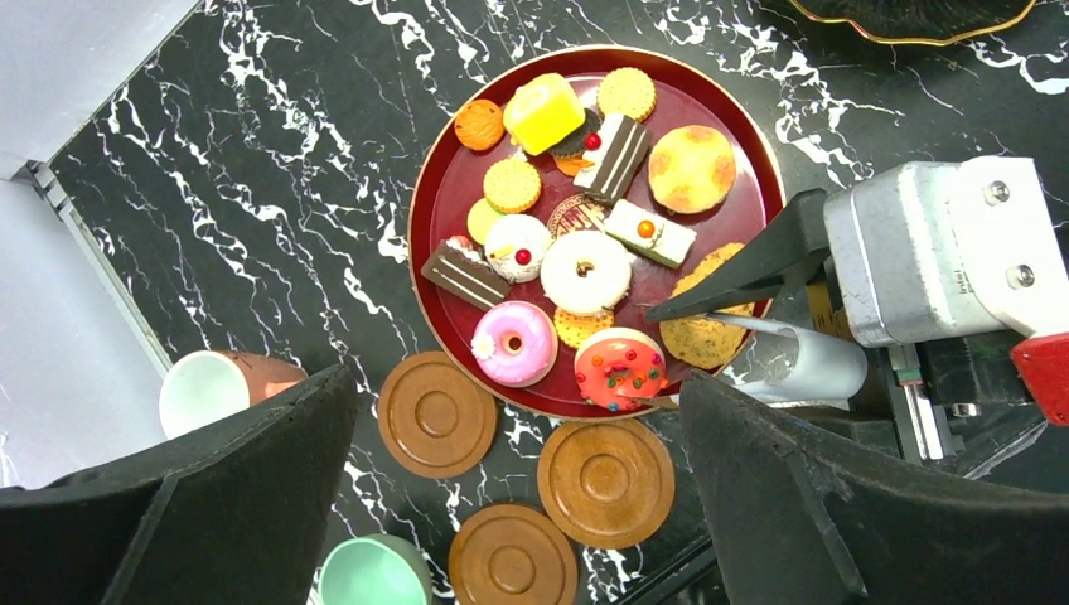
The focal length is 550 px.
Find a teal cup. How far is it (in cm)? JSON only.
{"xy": [376, 572], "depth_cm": 46.0}
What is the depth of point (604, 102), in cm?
44.6
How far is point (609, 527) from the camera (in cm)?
43.3
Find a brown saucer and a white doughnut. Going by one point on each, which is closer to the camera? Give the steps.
Brown saucer: at (435, 409), depth ~ 47.3 cm
White doughnut: at (588, 259), depth ~ 42.3 cm
Depths: 42.3 < 47.3
Closer to the camera: white doughnut
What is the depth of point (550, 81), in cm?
42.0
